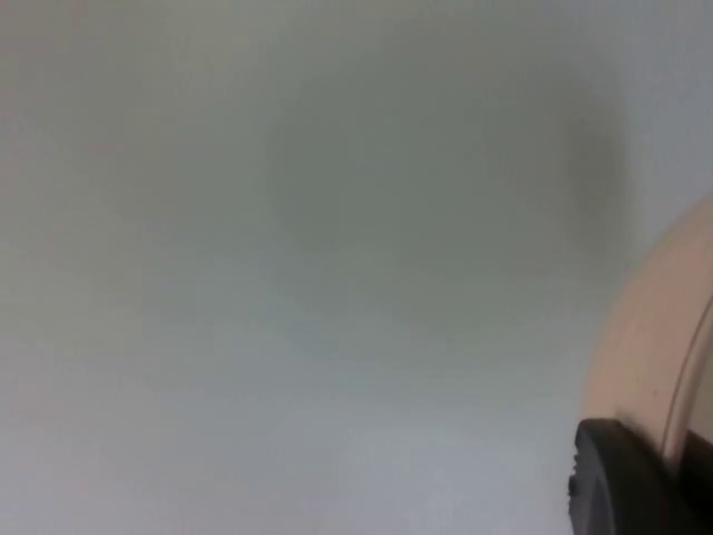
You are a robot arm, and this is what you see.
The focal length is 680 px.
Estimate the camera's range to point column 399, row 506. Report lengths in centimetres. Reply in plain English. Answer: 27.0cm from the camera.
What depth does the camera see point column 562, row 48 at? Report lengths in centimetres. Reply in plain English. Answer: Approximately 27.7cm.
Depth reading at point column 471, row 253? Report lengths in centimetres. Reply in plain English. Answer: Roughly 27.2cm from the viewpoint.
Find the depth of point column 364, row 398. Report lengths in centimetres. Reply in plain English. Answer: 26.6cm from the camera.
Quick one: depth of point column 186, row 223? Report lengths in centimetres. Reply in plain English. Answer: 25.2cm, roughly.
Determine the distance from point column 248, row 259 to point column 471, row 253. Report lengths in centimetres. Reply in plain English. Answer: Best guess: 8.8cm.
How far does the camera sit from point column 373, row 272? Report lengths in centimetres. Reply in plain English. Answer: Around 26.5cm.
